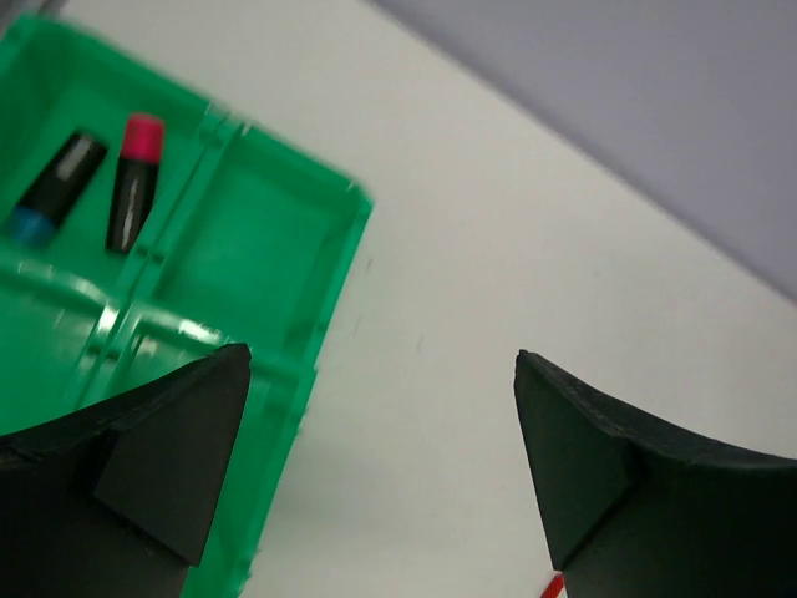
The green tray at (242, 254) from the pink-ended black highlighter at (142, 146), distance?
A) 166 mm
B) 105 mm
C) 263 mm
D) 66 mm
B
Figure out the length of the pink-ended black highlighter at (142, 146).
A) 104 mm
B) 207 mm
A
The green tray at (242, 254) is how far from the camera?
A) 395 mm
B) 242 mm
A
